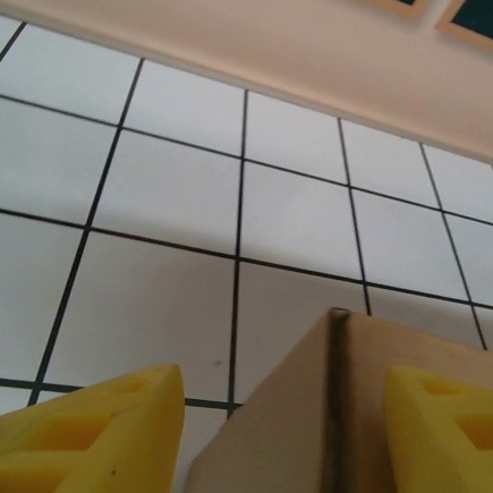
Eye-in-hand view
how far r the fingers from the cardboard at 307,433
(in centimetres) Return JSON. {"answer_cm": 1.6}
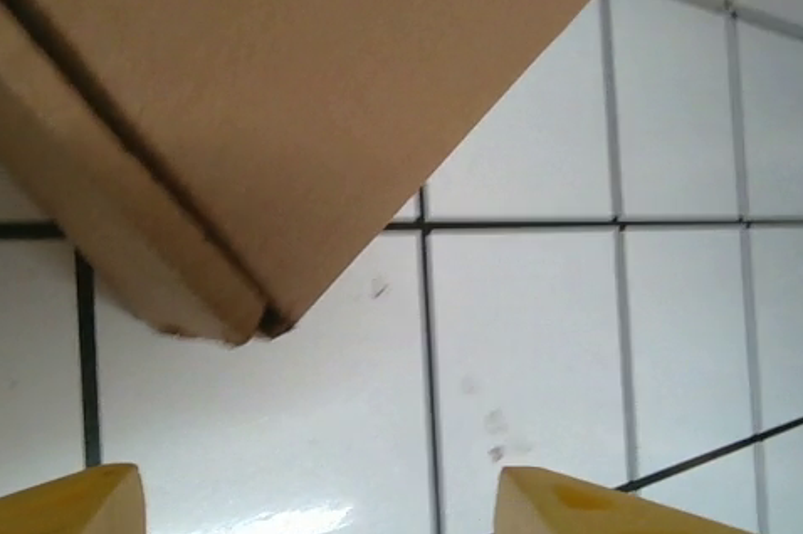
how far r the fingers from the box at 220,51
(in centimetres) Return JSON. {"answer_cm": 7.0}
